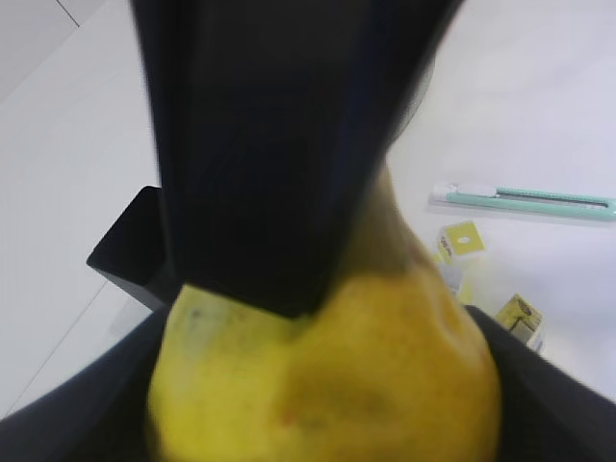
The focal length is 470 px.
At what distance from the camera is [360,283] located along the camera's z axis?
2.95 inches

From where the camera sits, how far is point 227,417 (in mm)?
70

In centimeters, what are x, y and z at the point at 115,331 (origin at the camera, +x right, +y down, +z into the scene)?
(-17.5, 10.6, 43.4)

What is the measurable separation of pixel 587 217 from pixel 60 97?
789 mm

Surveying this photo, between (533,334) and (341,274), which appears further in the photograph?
(533,334)

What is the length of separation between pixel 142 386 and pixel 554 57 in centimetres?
45.2

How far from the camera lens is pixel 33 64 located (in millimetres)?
903

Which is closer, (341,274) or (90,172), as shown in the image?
(341,274)

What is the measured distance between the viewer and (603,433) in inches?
2.62

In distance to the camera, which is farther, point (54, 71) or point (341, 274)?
point (54, 71)

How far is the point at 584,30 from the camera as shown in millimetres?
430

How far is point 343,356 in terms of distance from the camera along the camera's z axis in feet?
0.23

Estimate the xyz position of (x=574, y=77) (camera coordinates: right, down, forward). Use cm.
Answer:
(22.4, -11.6, 40.3)

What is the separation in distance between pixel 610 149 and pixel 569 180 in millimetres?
38

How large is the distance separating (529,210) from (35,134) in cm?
72.3

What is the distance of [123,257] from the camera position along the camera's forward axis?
33.4cm

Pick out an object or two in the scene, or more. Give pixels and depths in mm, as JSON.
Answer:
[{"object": "pen holder", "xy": [129, 249], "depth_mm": 337}]

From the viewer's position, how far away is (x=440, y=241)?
332 millimetres
